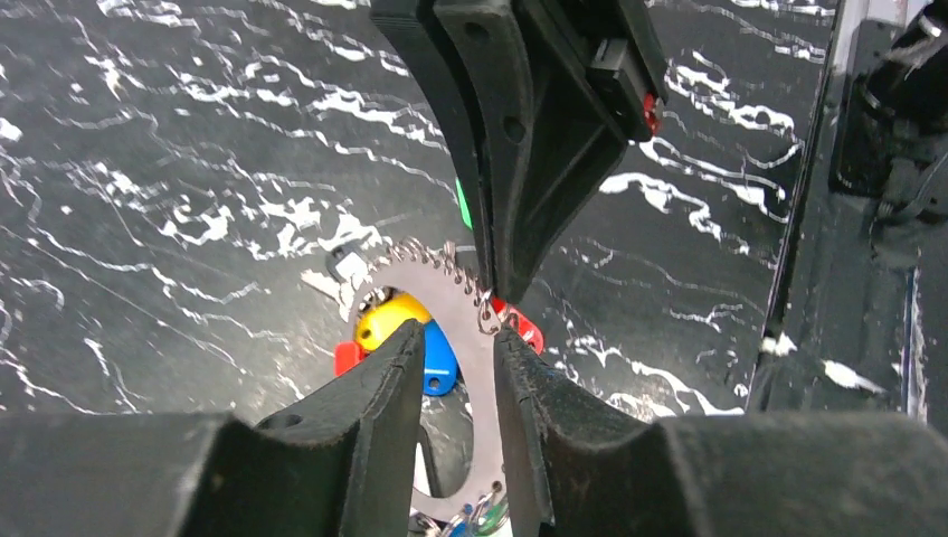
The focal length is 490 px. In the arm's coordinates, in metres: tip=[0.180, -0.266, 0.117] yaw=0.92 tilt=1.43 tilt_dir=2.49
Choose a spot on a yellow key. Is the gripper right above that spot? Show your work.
Yellow key: pixel (392, 310)
Spot straight below the gripper: (458, 421)
Error right in the picture ≈ -0.033 m
Error up in the picture ≈ 0.049 m
Picture right, in the arm's axes = (cos(yaw), sin(yaw)) = (cos(0.92), sin(0.92)) = (0.606, 0.796)
Picture up, in the arm's axes = (-sin(yaw), cos(yaw)) = (-0.796, 0.606)
Move = error right × picture right + error up × picture up = -0.033 × (0.606, 0.796) + 0.049 × (-0.796, 0.606) = (-0.059, 0.003) m
Goal = tip + move = (0.180, -0.266) + (-0.059, 0.003) = (0.121, -0.263) m
Length of the move = √((-0.059)² + 0.003²) = 0.059 m
Lined up (within 0.02 m)? 0.059 ≥ 0.02, so no
